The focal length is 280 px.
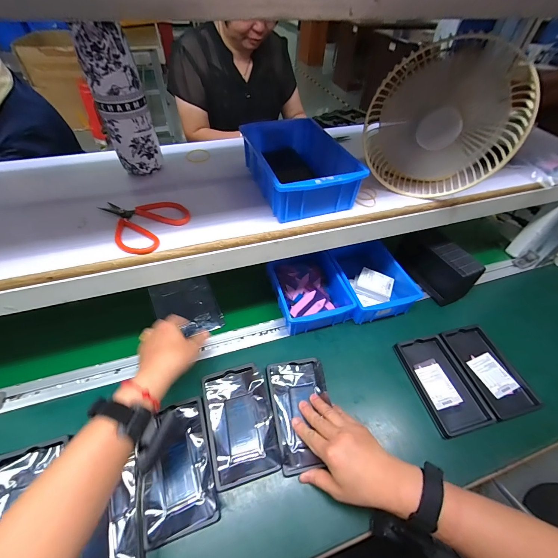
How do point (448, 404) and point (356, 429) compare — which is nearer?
point (356, 429)

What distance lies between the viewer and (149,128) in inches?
16.50

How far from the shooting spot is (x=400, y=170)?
463mm

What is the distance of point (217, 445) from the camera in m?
0.40

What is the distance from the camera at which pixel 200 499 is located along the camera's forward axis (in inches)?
14.31

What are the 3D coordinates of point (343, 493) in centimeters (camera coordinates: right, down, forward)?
(8.1, 26.8, 34.5)

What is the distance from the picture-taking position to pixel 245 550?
1.126ft

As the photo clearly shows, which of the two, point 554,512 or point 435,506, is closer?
point 435,506

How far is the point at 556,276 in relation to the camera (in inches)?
27.37

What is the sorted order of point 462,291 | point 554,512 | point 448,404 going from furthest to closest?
point 554,512
point 462,291
point 448,404

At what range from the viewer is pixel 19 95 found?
0.67m

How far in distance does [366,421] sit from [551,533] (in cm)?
21.4

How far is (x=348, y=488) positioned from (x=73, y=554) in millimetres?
283

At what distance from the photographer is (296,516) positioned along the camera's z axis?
364mm

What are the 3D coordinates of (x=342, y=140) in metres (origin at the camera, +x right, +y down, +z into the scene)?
(0.132, -0.288, 0.577)

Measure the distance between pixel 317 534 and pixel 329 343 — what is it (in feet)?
0.88

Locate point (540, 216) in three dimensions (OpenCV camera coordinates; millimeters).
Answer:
(593, -141, 626)

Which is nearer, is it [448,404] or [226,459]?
[226,459]

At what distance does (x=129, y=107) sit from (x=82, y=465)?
434mm

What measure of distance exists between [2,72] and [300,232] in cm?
85.1

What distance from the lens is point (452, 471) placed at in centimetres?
40.4

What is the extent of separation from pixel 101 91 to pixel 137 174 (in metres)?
0.12

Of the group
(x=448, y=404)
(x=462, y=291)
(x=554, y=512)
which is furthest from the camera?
(x=554, y=512)
